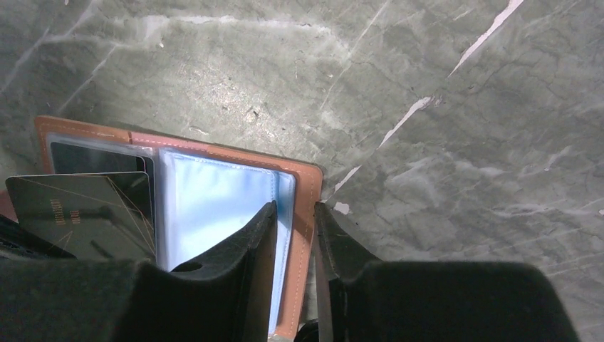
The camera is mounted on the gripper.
How far off is pixel (548, 169) from whoever took this picture? In cm, please.
Answer:
That's 12.2 centimeters.
I'm trying to tell which is farther from the camera, pixel (190, 221) or pixel (269, 96).
Answer:
Pixel (190, 221), by depth.
So how far away from us is pixel (240, 169) in this picture? In cm, please.
Answer:
Looks like 15.2 centimeters.
